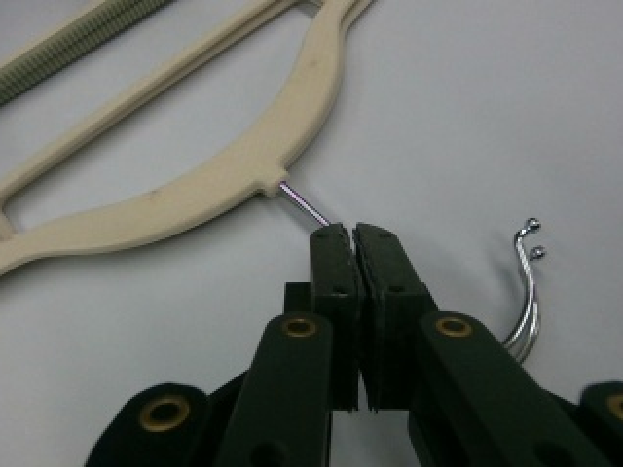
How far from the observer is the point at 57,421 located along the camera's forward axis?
106mm

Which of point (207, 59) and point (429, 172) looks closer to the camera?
point (429, 172)

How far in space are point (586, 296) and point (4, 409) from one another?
0.15 metres

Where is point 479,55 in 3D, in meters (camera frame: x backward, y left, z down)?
(-0.151, -0.061, -0.064)

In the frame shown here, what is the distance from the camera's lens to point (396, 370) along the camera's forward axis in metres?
0.07

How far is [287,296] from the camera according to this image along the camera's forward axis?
0.276ft

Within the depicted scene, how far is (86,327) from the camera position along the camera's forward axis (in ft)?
0.39

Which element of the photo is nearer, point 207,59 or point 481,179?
point 481,179

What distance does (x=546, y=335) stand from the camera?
0.335 feet

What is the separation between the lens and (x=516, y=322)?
0.10 meters

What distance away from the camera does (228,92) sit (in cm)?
15.8

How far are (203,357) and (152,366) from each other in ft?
0.04

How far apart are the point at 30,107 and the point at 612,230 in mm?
206

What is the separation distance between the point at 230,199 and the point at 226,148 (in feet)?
0.06

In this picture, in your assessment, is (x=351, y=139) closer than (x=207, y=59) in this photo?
Yes

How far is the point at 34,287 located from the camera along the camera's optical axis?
0.415ft

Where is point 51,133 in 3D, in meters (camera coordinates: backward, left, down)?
(-0.159, 0.098, -0.038)

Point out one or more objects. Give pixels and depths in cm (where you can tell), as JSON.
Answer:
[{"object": "metal hook", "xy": [526, 283], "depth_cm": 10.8}, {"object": "white table", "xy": [585, 117], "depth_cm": 13.2}, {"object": "cream hanger", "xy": [195, 185]}]
